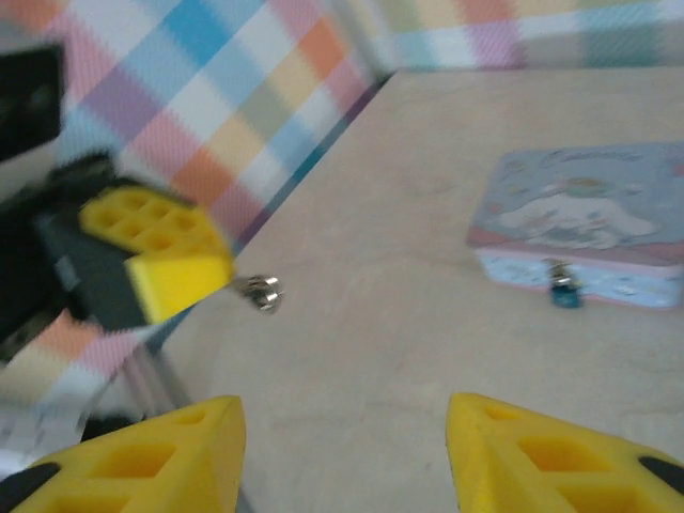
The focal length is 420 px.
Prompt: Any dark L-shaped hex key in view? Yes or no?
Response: No.

